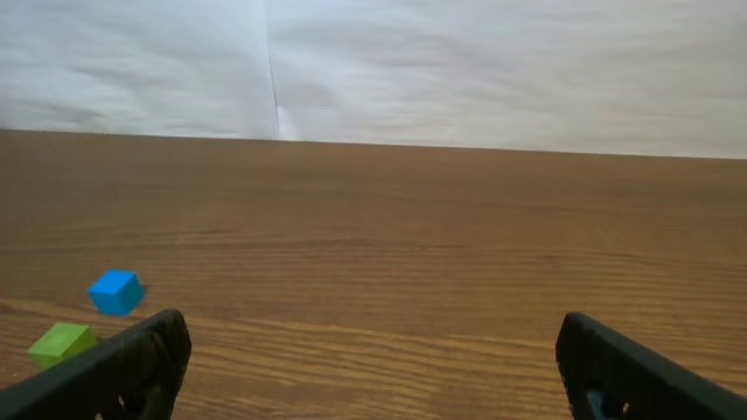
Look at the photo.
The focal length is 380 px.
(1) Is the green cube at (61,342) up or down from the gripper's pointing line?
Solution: down
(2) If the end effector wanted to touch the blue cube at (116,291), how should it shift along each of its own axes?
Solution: left: 21.7cm / down: 13.3cm / forward: 17.2cm
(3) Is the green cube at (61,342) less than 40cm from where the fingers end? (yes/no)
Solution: yes
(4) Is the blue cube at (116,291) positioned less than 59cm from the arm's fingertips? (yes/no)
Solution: yes
